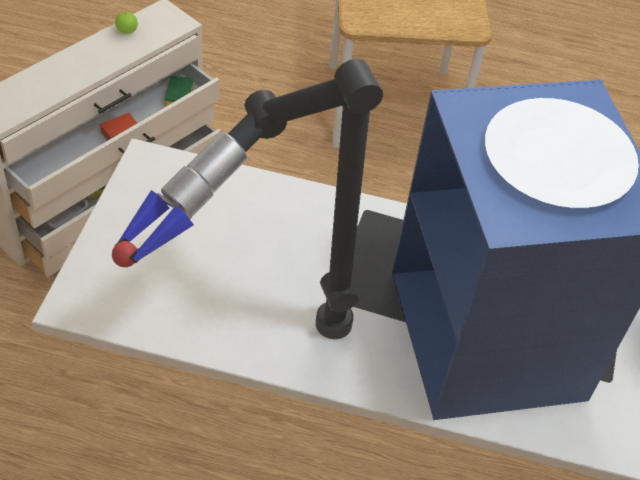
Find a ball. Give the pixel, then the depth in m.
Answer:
(123, 254), 1.489 m

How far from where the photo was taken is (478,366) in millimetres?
1636

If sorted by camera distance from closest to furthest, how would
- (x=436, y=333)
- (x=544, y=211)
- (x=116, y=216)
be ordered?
(x=544, y=211), (x=436, y=333), (x=116, y=216)

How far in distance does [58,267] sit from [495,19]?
1.860m

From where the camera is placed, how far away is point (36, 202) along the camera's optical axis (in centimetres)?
249.7

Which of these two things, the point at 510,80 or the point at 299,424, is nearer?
the point at 299,424

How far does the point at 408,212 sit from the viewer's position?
1811mm

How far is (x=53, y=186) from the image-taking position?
250.9cm

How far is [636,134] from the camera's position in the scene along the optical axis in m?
3.313

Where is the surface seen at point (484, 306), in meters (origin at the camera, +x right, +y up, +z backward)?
(0.247, -0.100, -1.501)

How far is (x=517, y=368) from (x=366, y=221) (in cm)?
50.8

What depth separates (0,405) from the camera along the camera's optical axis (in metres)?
2.486

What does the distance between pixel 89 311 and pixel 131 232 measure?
374 millimetres

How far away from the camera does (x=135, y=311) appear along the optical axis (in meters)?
1.852

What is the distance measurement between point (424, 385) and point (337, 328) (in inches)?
7.36

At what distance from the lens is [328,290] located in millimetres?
1767

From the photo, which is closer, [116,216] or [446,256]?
[446,256]

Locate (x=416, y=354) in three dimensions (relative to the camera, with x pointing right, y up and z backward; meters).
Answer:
(0.177, -0.210, -1.832)
